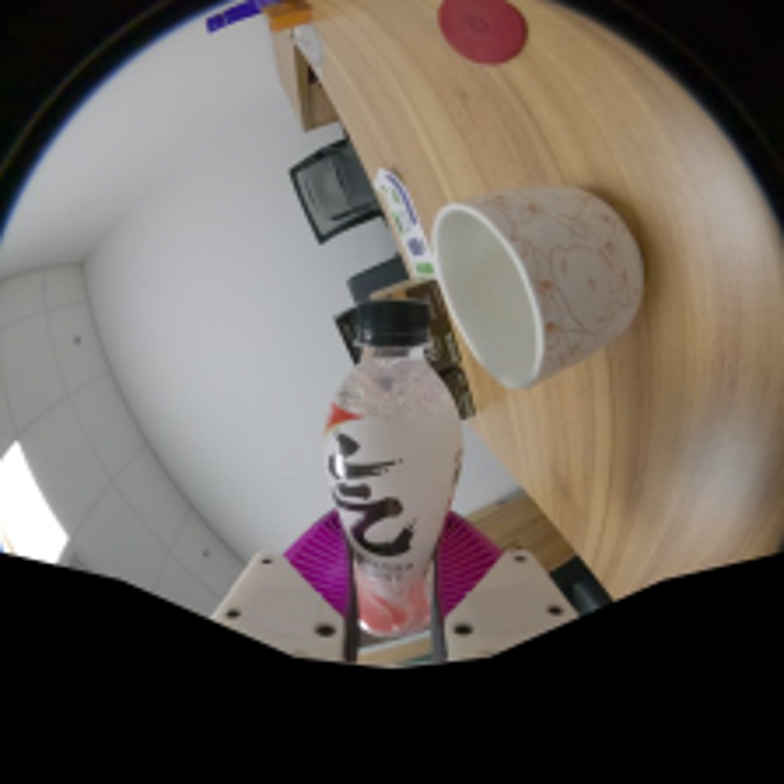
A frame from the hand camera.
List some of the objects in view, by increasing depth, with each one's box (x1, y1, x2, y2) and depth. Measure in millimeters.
white cup: [430, 186, 644, 388], 83 mm
white green package: [374, 168, 434, 280], 434 mm
black chair: [290, 140, 382, 245], 1004 mm
black chair: [346, 256, 410, 304], 1357 mm

